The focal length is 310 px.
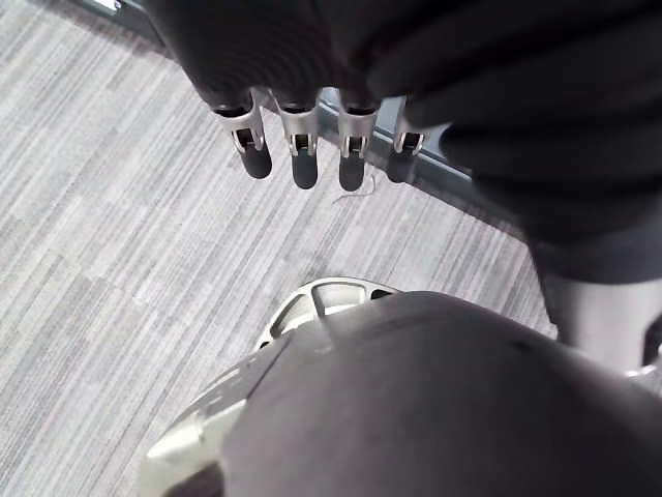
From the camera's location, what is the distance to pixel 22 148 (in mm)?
638

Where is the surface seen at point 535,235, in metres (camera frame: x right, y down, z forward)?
(0.064, -0.007, 0.102)

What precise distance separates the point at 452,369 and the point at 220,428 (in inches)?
3.72

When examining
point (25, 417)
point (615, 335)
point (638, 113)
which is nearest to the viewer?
point (638, 113)

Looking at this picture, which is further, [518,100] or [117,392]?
[117,392]

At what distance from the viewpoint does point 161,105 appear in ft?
2.157

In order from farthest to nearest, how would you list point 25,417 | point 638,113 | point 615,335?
point 25,417, point 615,335, point 638,113

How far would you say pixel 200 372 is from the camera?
566 mm

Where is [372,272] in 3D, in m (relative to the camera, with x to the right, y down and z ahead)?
(0.063, 0.029, 0.598)

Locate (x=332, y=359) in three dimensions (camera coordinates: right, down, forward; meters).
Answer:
(-0.003, 0.037, 0.114)

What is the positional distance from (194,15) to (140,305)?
25.12 inches

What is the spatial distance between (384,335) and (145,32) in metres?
0.843

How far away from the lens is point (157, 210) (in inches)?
24.30

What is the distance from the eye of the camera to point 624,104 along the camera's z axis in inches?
2.50

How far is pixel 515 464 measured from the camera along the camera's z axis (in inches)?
2.55

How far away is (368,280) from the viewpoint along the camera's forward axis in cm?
59.5

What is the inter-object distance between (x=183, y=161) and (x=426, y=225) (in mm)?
507

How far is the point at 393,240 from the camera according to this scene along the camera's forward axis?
608 millimetres

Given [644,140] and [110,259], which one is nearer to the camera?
[644,140]

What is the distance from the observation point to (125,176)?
2.065 ft

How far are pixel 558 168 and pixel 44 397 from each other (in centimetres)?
79.8

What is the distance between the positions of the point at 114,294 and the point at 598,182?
712 millimetres

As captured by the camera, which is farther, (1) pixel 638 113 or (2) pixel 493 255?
(2) pixel 493 255
